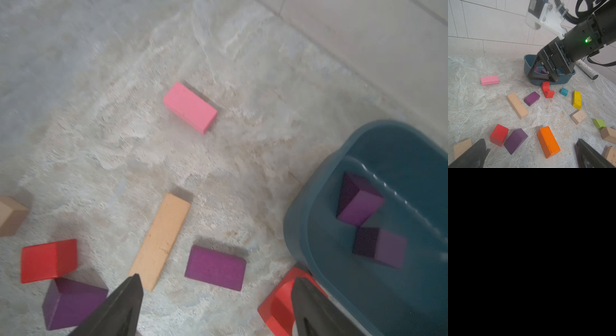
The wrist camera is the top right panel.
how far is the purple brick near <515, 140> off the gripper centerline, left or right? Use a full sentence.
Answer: I need to move sideways to line up with the purple brick near <515, 140>, and the move is 3.9 cm left.
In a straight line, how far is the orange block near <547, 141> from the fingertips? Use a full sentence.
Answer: The gap from the gripper tips to the orange block near <547, 141> is around 15.3 cm.
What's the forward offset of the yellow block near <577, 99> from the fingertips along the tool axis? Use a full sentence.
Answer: Measured along the approach axis, the fingertips are short of the yellow block near <577, 99> by 25.2 cm.
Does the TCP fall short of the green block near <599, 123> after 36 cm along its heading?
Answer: no
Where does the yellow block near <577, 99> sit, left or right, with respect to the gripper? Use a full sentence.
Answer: The lateral correction needed for the yellow block near <577, 99> is to the right.
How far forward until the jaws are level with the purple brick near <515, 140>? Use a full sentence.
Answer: Looking down the gripper's axis, the fingertips are behind the purple brick near <515, 140> by 7.5 cm.
